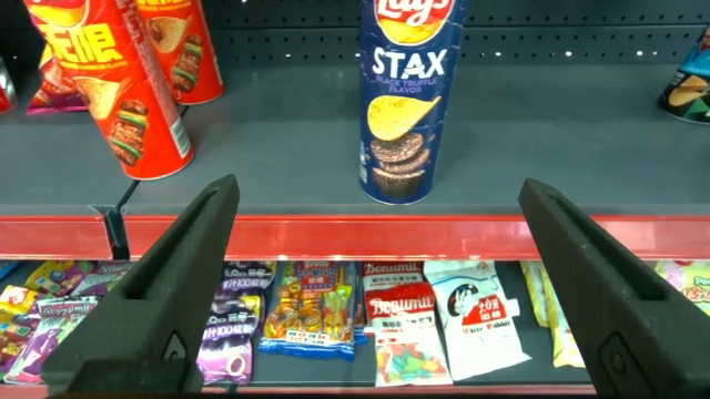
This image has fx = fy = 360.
How far into the scene is point (x=143, y=111), counting from the camera?
[a] 7 centimeters
[b] 4 centimeters
[c] 15 centimeters
[d] 30 centimeters
[d]
Is point (x=203, y=313) farther from the camera than point (x=364, y=157)?
[a] Yes
[b] No
[b]
Estimate the camera's range to point (x=32, y=214).
[a] 15 centimeters
[b] 31 centimeters
[b]
distance from camera to point (x=89, y=53)?
[a] 45 centimeters
[b] 79 centimeters
[c] 26 centimeters
[c]
Guess how far point (x=184, y=180) is from the lens.
[a] 34 centimeters
[b] 65 centimeters
[c] 241 centimeters
[d] 125 centimeters
[a]
How far from the camera would you say point (x=621, y=135) is?
[a] 38 centimeters
[b] 17 centimeters
[c] 83 centimeters
[a]
Based on this photo, what's the distance between point (x=32, y=214) and point (x=203, y=313)?
[a] 69 centimeters
[b] 102 centimeters
[c] 32 centimeters
[d] 47 centimeters
[c]
What is the distance between point (x=364, y=157) and point (x=143, y=111), measured point to point?
[a] 29 centimeters
[b] 18 centimeters
[c] 12 centimeters
[b]
